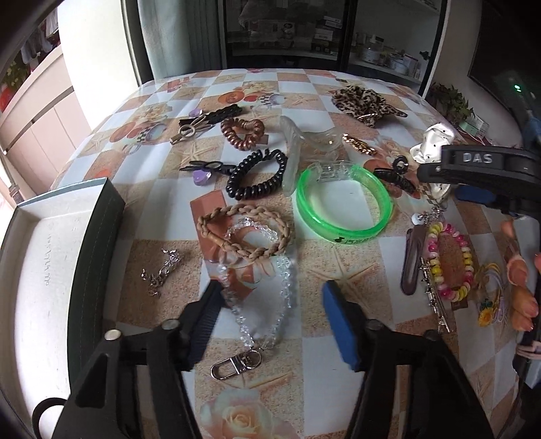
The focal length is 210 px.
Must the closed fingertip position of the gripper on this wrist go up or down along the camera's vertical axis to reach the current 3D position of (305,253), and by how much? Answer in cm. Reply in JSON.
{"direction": "up", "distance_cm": 1.9}

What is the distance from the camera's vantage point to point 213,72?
363 millimetres

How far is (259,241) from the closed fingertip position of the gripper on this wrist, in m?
0.031

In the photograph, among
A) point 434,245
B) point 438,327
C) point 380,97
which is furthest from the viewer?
point 380,97

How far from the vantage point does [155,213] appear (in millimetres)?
153

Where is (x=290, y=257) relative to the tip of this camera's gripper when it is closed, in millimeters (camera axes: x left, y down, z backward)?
(-12, -17, -5)

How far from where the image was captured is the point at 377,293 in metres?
0.122

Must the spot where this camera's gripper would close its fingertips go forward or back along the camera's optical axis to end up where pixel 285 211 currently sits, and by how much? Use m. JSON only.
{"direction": "forward", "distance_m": 0.024}

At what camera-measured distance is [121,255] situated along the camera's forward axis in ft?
0.431

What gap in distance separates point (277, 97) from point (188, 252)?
0.844 ft

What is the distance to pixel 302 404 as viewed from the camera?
0.286ft

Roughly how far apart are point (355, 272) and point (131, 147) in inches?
10.91

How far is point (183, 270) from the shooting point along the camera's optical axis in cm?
12.9

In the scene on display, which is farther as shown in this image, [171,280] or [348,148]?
[348,148]

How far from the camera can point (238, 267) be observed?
0.131 metres

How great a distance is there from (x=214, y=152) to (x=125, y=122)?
21.0 cm

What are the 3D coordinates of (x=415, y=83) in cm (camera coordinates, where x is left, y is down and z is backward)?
(-68.6, -71.2, -63.3)

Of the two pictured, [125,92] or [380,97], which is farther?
[125,92]

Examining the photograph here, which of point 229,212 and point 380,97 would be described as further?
point 380,97

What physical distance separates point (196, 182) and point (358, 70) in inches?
35.42

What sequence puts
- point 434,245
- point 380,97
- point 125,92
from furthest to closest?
point 125,92
point 380,97
point 434,245

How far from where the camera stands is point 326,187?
169 mm

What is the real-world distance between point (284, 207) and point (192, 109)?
226 mm

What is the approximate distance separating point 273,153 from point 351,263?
0.372 feet

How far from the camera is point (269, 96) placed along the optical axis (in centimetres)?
26.7

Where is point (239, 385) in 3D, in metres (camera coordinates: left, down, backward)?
(0.019, 0.087, -0.093)

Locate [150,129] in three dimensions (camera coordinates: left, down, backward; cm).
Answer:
(16.7, -13.8, -22.4)
